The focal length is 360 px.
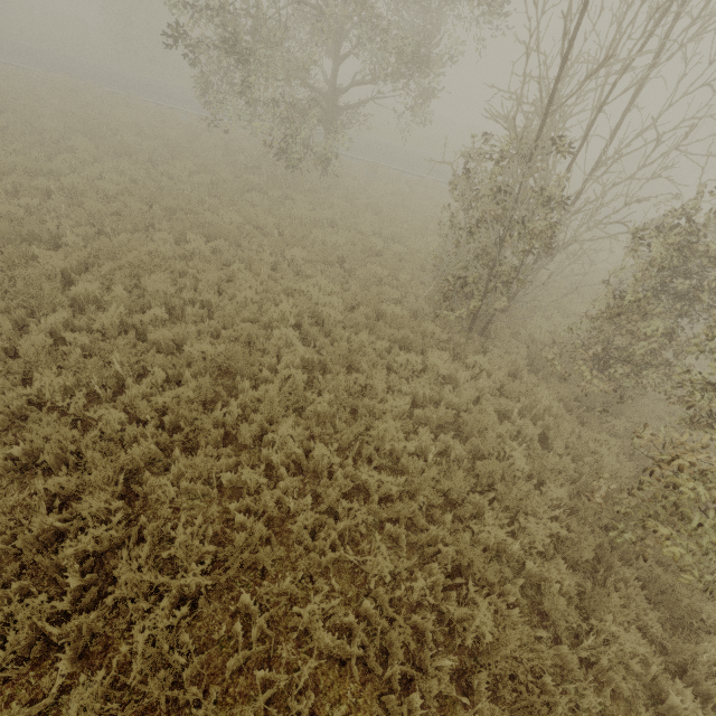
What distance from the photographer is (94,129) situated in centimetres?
1368

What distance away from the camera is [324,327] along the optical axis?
8.16 meters

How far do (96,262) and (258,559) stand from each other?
25.1 ft

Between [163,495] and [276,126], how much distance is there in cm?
1235

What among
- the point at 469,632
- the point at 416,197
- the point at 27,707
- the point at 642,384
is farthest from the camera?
the point at 416,197

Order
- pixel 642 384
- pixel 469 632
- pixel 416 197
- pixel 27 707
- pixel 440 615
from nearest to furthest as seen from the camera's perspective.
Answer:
pixel 27 707 → pixel 469 632 → pixel 440 615 → pixel 642 384 → pixel 416 197

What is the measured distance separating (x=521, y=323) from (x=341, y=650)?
8.74 metres

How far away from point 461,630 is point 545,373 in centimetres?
623

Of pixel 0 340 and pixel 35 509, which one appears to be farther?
pixel 0 340

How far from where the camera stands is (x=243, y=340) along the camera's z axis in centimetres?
684

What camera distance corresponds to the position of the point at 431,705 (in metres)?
3.64

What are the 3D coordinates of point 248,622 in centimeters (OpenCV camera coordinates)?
(-121, 293, 397)

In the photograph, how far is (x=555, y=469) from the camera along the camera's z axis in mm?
6379

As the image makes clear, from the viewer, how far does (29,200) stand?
29.5 ft

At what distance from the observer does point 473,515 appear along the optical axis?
17.1 feet

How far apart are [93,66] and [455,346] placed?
105ft

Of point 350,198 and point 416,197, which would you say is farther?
point 416,197

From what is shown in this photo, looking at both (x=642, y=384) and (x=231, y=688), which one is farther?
(x=642, y=384)

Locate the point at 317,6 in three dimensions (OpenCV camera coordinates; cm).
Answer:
(-133, -1143, 1163)

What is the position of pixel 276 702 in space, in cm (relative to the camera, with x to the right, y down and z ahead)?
(-80, 341, 355)

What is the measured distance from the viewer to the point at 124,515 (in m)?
4.52

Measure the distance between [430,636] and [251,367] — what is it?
4645 millimetres

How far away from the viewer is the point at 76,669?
3.34 meters
